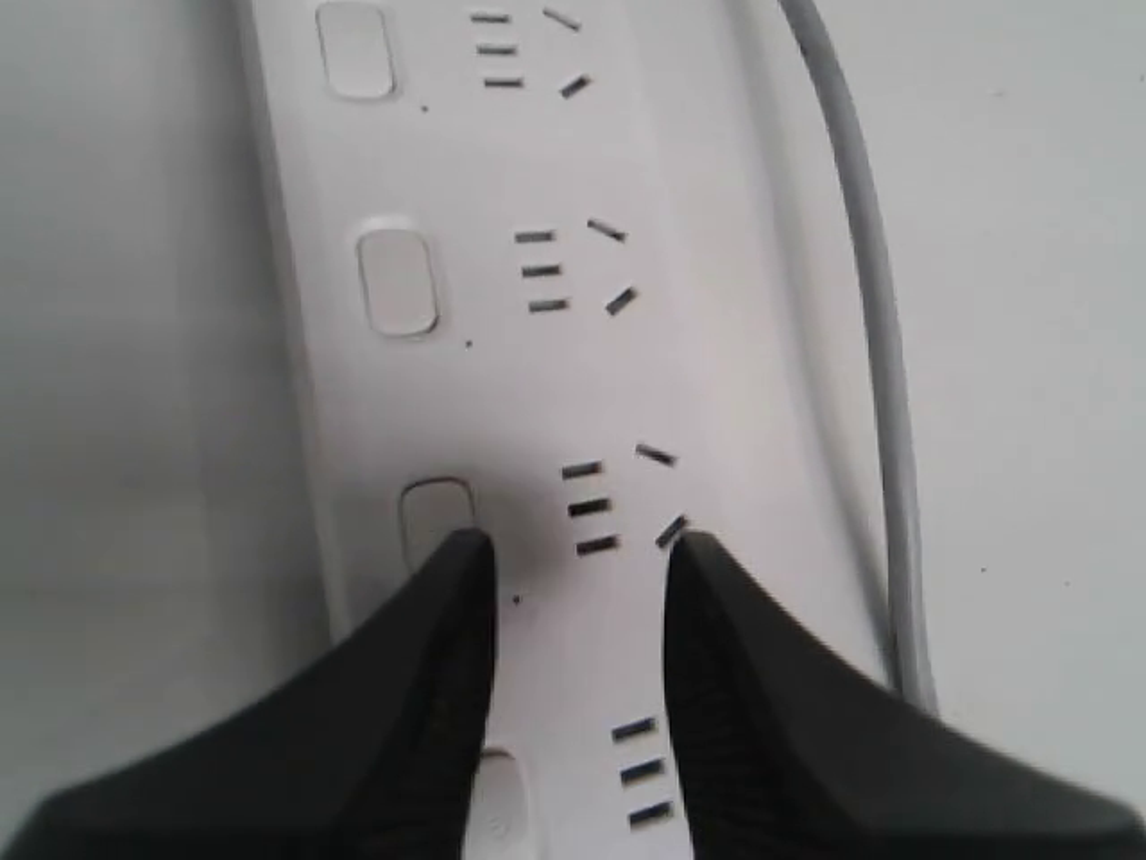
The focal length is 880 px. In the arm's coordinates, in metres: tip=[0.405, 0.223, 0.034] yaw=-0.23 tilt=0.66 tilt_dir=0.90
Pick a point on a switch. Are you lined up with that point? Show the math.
Switch: pixel (428, 509)
Where the gripper would land, going straight down: (532, 633)
Error right in the image ≈ -0.018 m
Error up in the image ≈ 0.018 m
Image right, in the arm's axes = (cos(yaw), sin(yaw)) = (cos(-0.23), sin(-0.23)) = (0.974, -0.228)
Image up, in the arm's axes = (-sin(yaw), cos(yaw)) = (0.228, 0.974)
Move = error right · image right + error up · image up = -0.018 · (0.974, -0.228) + 0.018 · (0.228, 0.974) = (-0.013, 0.022) m
Goal = tip + move = (0.405, 0.223) + (-0.013, 0.022) = (0.392, 0.245) m
Distance to move = √((-0.013)² + 0.022²) = 0.026 m
Lined up (within 0.02 m)? 0.026 ≥ 0.02, so no
